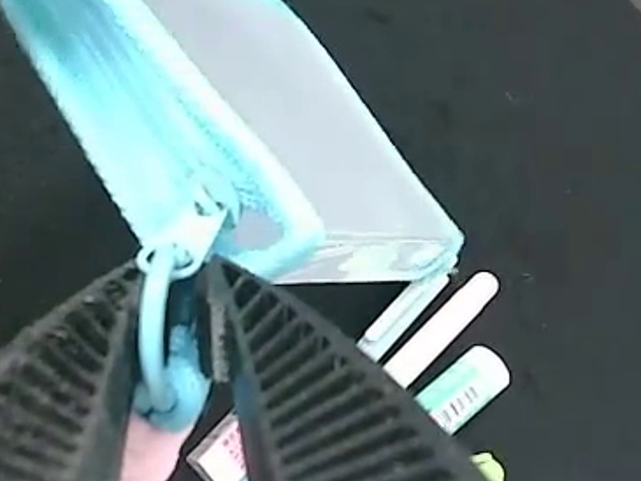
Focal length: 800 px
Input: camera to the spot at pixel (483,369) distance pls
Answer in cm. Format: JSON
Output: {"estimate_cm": 32.8}
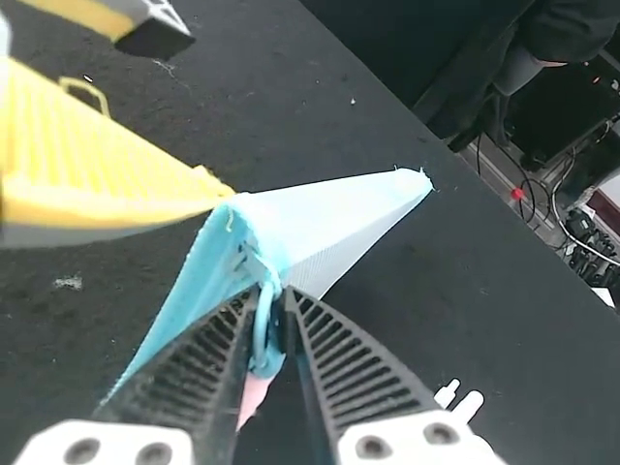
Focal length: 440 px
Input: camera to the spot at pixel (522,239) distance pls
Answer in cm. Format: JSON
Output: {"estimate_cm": 42.5}
